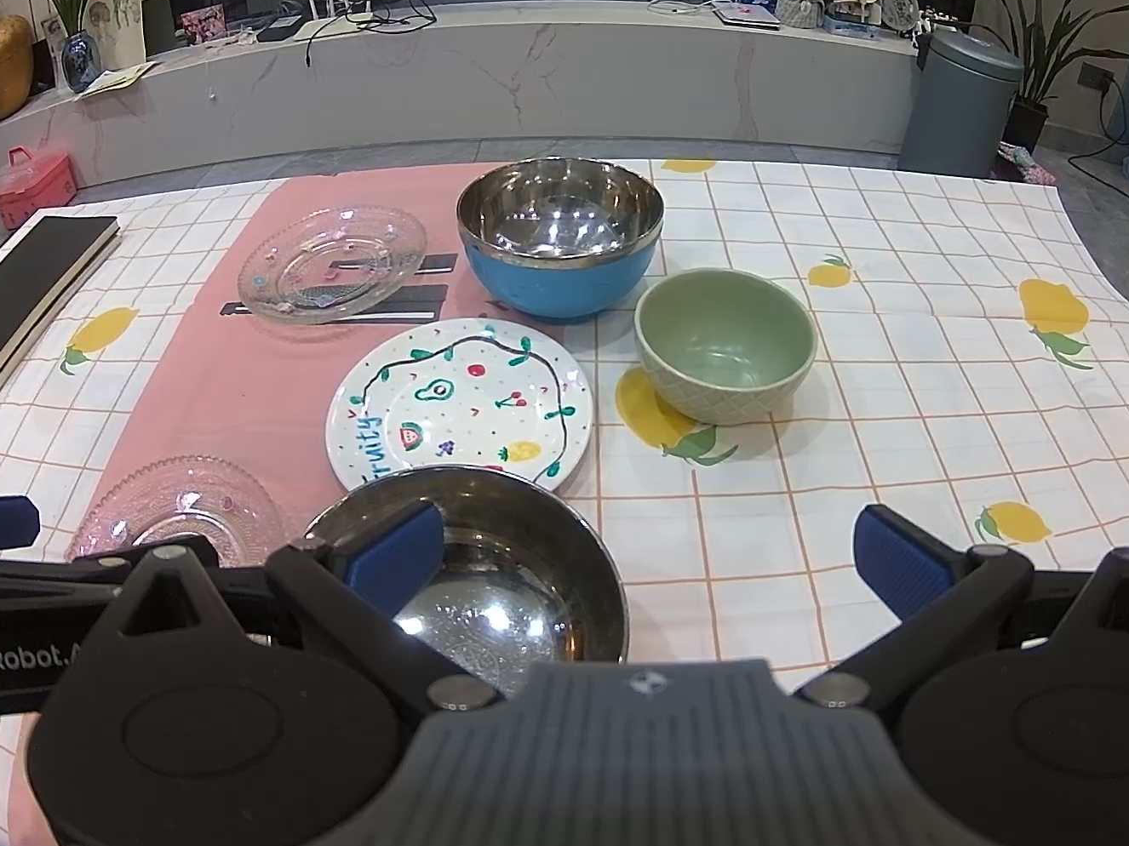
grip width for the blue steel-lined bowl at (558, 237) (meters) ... 0.12
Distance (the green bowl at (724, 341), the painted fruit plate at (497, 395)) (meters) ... 0.14
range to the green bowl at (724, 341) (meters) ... 0.38
